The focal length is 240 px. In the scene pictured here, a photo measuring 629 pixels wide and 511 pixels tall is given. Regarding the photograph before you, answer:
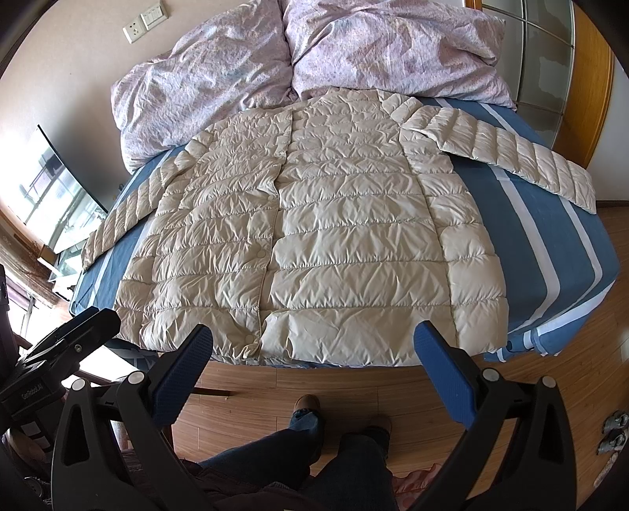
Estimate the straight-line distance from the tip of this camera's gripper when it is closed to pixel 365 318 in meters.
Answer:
0.088

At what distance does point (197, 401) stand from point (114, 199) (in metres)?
1.034

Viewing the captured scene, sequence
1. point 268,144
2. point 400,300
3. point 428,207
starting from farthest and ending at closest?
1. point 268,144
2. point 428,207
3. point 400,300

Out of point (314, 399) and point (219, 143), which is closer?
point (219, 143)

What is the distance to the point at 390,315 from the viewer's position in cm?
20.0

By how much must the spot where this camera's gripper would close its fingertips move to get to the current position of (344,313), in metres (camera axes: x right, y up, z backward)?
(0.026, -0.015, -0.080)

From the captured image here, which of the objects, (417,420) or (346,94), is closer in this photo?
(346,94)

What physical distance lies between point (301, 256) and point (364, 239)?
2.71 inches

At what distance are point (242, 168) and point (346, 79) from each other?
31.1 cm

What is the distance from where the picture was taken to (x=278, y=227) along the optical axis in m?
0.291

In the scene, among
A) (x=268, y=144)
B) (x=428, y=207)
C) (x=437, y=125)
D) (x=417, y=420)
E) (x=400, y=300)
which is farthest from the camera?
(x=417, y=420)

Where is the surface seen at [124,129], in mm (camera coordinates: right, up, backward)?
(-581, 383, -493)

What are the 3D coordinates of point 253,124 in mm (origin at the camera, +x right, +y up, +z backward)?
(-132, 279, -456)

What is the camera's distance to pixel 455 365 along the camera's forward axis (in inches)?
2.70

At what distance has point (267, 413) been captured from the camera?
824mm

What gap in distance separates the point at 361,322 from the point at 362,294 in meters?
0.027

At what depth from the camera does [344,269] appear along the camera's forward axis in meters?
0.234

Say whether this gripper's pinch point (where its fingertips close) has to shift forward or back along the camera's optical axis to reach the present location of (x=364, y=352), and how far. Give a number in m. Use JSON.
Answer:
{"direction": "forward", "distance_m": 0.061}

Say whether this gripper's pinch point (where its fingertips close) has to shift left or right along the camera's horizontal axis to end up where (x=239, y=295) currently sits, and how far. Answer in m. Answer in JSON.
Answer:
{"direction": "left", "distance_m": 0.081}

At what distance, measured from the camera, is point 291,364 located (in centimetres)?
22.5

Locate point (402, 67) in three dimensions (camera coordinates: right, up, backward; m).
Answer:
(0.190, 0.404, -0.381)

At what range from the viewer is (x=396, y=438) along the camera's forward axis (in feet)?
2.195

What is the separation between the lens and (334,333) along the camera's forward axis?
20.2 centimetres

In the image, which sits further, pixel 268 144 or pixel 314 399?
pixel 314 399

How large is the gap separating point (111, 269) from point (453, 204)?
605mm

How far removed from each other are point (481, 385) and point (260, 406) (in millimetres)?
1020

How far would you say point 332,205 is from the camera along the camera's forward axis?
0.283m
